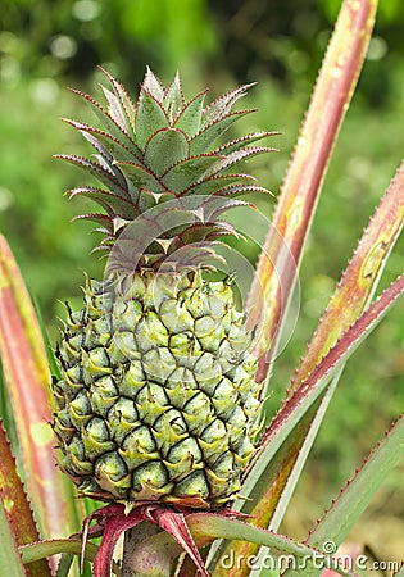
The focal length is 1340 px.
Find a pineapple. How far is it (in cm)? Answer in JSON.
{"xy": [160, 308], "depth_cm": 77.2}
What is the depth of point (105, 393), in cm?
76.3
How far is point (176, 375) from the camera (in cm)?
76.3
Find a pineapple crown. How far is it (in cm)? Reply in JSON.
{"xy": [164, 171], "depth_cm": 77.6}
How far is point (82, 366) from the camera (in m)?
0.778
